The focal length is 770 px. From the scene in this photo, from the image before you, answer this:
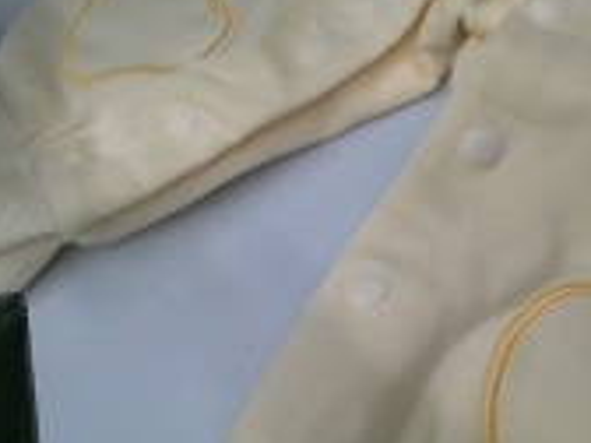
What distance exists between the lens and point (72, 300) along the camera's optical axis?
0.22 m

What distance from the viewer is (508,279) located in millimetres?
167

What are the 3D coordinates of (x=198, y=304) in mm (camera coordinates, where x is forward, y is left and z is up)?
(204, 25, -22)

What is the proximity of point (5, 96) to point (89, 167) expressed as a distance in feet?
0.25

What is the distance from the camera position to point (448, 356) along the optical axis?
0.16 m

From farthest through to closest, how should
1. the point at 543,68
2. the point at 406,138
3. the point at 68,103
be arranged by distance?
1. the point at 68,103
2. the point at 406,138
3. the point at 543,68

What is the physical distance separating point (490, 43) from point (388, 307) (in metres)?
0.07

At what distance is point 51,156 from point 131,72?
40 millimetres

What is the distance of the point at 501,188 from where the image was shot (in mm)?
171

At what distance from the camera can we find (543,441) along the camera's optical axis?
15.4cm

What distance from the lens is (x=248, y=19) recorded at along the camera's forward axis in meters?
0.24

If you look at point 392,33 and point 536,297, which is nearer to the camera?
point 536,297

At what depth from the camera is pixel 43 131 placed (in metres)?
0.24

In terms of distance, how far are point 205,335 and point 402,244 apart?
0.198 feet

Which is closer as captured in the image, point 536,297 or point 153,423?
point 536,297

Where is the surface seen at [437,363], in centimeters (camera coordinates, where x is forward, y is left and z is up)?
(16.3, -3.1, -3.1)

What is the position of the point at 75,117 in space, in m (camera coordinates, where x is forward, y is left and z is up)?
(0.240, 0.067, 0.032)

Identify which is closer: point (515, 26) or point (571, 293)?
point (571, 293)

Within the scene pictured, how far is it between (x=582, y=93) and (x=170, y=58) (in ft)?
0.43

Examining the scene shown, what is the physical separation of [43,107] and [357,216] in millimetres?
121

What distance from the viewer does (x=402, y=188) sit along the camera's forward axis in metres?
0.17

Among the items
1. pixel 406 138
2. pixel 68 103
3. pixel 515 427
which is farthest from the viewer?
pixel 68 103

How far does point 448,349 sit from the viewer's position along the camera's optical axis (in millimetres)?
164
